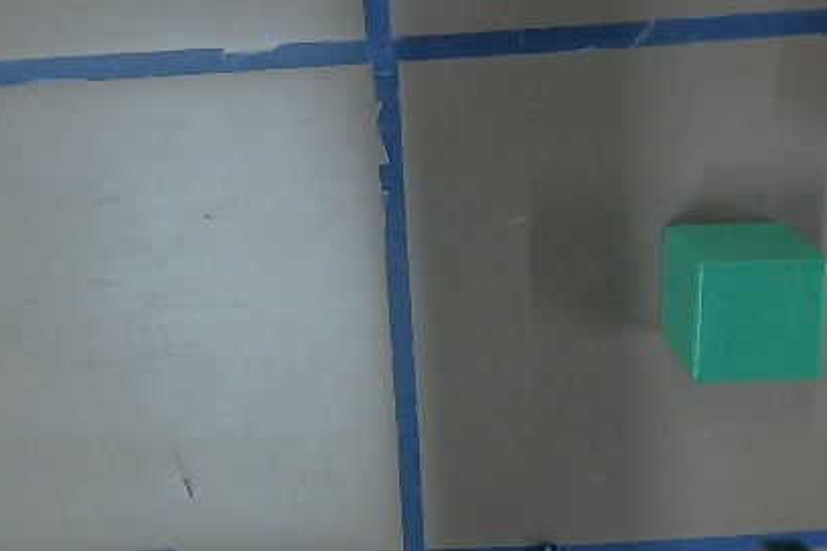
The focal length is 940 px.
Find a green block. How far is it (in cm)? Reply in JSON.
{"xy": [746, 286], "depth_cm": 35.0}
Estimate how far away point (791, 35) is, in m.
0.37
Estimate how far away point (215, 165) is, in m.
0.39
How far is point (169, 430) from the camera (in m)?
0.43
